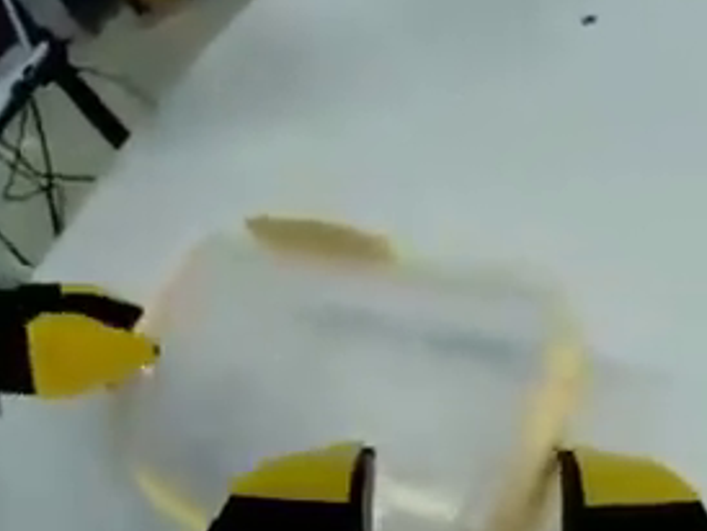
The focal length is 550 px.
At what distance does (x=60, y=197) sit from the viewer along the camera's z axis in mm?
891

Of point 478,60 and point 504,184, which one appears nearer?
point 504,184

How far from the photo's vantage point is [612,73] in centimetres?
27.3

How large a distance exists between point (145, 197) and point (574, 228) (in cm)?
38.0

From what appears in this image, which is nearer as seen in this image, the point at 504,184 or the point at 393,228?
the point at 504,184

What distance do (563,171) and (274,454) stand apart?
195 millimetres

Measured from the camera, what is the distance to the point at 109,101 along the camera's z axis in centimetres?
77.6

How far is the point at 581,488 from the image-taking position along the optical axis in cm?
9.0

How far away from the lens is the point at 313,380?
259 mm

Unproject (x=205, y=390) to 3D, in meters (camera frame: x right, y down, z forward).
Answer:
(-0.083, 0.069, 0.292)

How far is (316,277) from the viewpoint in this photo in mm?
298

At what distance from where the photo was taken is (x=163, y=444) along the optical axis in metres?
0.28

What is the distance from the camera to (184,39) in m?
3.36

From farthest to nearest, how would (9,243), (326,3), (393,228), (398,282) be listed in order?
(9,243)
(326,3)
(393,228)
(398,282)

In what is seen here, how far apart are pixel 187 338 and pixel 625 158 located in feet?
0.88

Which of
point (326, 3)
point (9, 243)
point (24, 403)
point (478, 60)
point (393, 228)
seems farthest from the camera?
point (9, 243)

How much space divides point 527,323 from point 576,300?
0.02 m

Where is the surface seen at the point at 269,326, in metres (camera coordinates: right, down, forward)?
(-0.046, 0.033, 0.295)

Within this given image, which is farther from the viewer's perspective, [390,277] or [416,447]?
[390,277]

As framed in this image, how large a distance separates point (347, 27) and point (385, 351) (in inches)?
13.59

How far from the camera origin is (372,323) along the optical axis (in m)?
0.26

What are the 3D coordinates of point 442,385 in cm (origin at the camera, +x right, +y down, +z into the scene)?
(3.6, 5.0, 22.2)

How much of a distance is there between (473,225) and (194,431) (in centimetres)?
18.3
